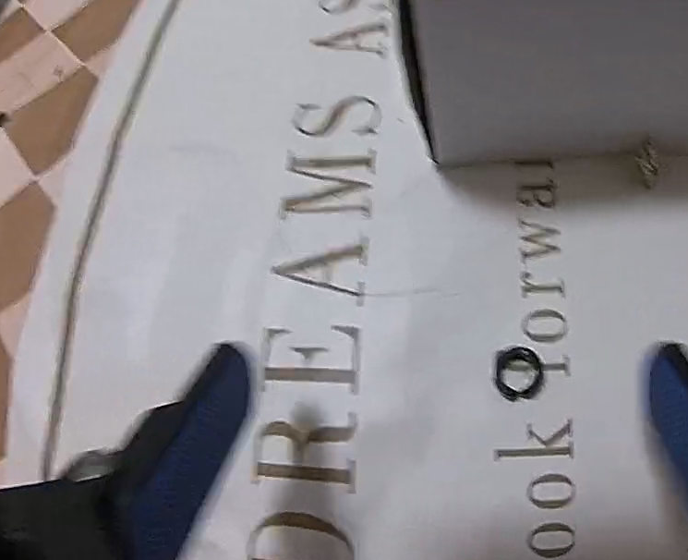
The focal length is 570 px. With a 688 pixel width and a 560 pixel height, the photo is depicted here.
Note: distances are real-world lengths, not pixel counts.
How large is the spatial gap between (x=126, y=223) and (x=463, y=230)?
115mm

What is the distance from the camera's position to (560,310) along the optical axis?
14.4cm

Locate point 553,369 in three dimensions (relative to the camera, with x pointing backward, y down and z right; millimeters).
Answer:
(-139, 24, 53)

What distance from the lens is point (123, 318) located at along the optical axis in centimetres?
17.4

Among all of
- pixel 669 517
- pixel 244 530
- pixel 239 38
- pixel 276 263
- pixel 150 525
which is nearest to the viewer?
pixel 150 525

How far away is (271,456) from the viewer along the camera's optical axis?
14.8 cm

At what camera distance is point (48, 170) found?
20.8 centimetres

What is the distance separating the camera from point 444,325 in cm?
15.0

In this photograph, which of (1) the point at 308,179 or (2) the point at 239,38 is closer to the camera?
(1) the point at 308,179

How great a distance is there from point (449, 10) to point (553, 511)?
0.121 meters

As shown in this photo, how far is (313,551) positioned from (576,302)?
3.81 inches

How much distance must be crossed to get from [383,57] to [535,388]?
0.124 metres

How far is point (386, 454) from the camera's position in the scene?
14.2 cm

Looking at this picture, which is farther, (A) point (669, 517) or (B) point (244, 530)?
(B) point (244, 530)

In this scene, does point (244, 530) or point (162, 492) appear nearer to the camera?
point (162, 492)

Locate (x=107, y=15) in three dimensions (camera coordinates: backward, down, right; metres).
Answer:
(-0.240, -0.122, -0.122)

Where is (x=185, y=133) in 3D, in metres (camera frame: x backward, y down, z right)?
(-0.197, -0.051, -0.059)

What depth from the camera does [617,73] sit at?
12.0cm

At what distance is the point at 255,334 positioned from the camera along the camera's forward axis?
0.162 metres

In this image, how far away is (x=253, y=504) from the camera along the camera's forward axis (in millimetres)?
145

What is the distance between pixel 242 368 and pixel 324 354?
0.143 feet

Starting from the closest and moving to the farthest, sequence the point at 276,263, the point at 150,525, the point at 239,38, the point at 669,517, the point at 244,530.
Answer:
the point at 150,525, the point at 669,517, the point at 244,530, the point at 276,263, the point at 239,38

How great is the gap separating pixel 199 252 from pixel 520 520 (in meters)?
0.121
